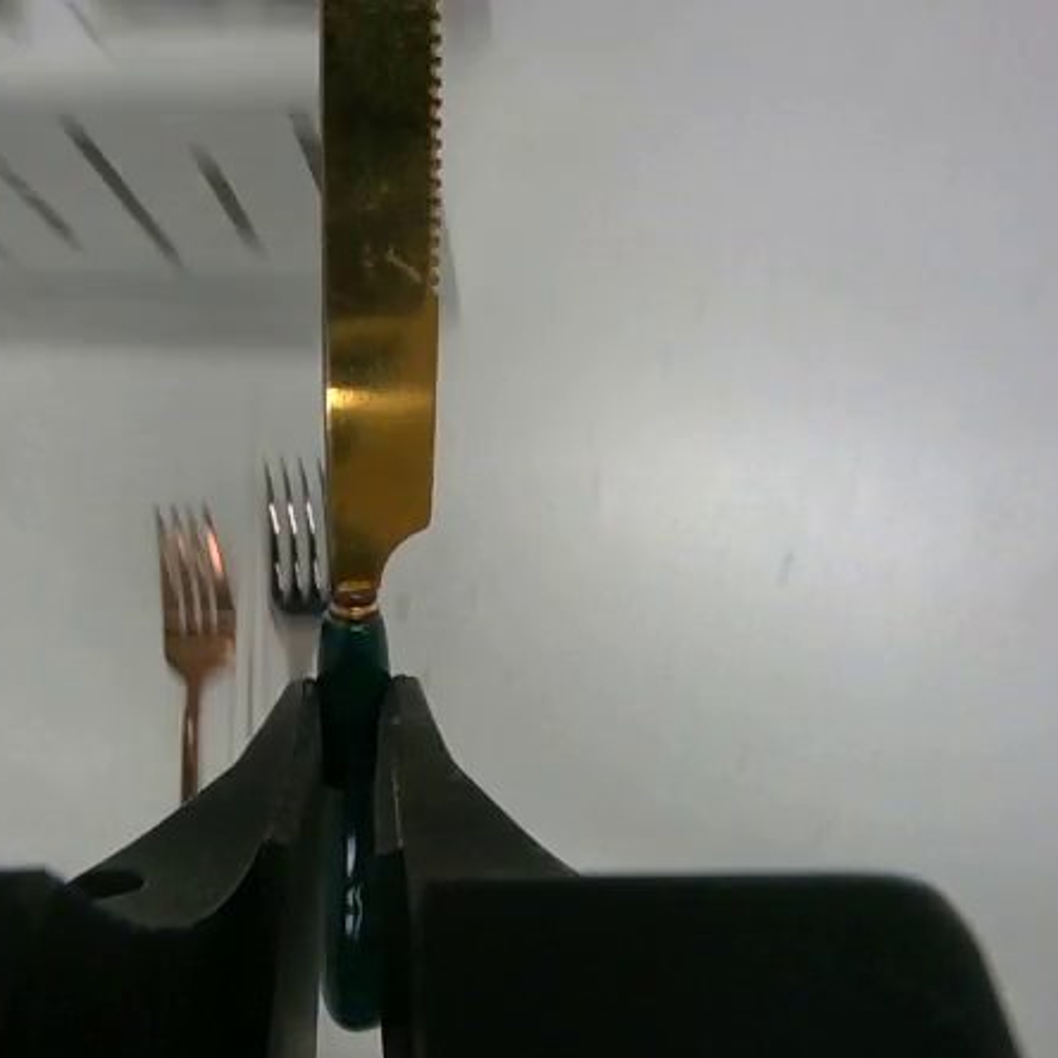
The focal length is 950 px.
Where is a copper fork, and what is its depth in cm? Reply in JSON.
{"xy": [194, 582], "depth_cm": 32.9}
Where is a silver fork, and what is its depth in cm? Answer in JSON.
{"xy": [296, 523], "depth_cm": 32.6}
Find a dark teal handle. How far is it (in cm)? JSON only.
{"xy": [353, 649], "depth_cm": 13.0}
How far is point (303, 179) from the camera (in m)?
0.26
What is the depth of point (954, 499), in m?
0.30
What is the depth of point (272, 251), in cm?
31.5
